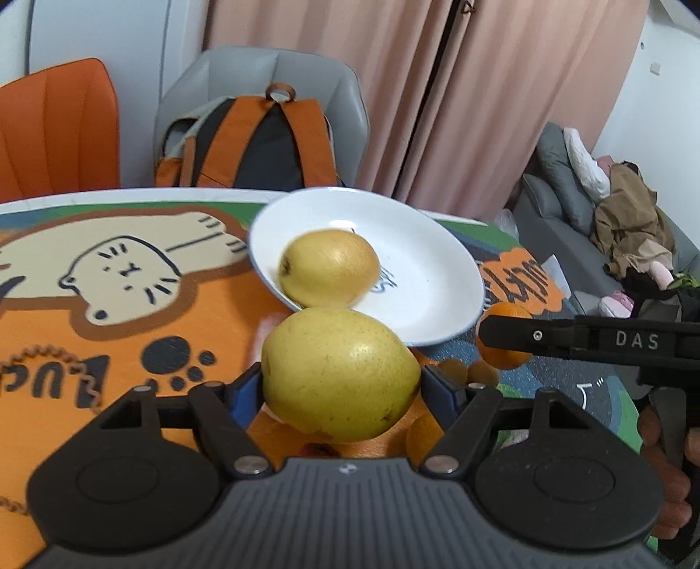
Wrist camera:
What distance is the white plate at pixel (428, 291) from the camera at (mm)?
304mm.
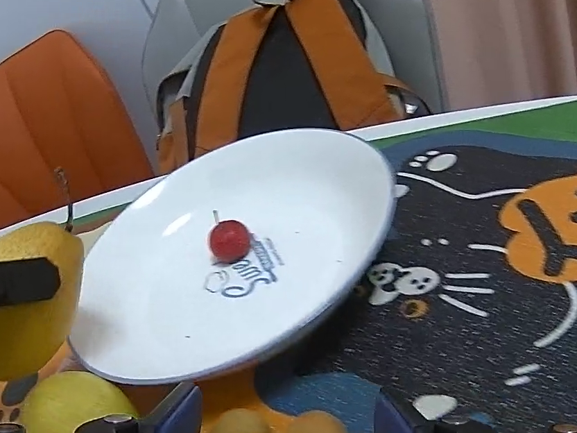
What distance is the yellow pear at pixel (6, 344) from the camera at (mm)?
211mm.
